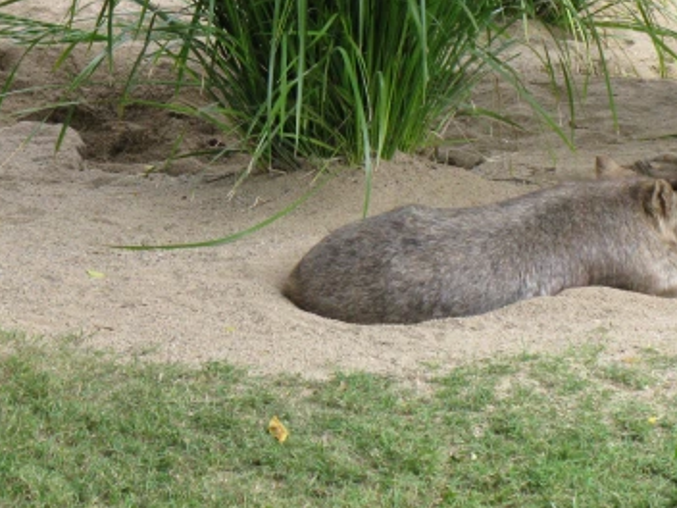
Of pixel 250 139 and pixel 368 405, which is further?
pixel 250 139

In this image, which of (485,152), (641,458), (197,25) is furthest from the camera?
(485,152)

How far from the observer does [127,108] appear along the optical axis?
14881mm

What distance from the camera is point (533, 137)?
1371 centimetres

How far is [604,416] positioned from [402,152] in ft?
12.3

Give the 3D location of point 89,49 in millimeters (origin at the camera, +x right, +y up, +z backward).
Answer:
(-1306, 1075, -15799)

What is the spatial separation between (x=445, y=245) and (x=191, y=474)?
2185 millimetres

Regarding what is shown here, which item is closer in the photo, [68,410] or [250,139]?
[68,410]

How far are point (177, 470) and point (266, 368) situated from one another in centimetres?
95

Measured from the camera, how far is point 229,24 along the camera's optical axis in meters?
11.4

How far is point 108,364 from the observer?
849 cm

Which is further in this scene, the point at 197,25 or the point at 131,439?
the point at 197,25

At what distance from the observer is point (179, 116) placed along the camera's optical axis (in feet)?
48.7

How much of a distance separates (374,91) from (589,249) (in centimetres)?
139

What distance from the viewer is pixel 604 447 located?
760 cm

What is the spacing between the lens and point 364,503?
7.25 metres

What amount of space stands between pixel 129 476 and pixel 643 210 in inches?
123

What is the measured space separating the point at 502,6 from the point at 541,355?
403 centimetres

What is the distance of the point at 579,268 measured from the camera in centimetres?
996

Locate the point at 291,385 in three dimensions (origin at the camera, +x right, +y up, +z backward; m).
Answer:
(-0.13, -0.36, -8.28)

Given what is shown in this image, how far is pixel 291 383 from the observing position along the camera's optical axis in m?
8.29

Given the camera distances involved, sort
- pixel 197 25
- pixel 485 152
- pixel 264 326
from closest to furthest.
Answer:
1. pixel 264 326
2. pixel 197 25
3. pixel 485 152

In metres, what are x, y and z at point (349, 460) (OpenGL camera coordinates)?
(0.03, -0.52, -7.55)
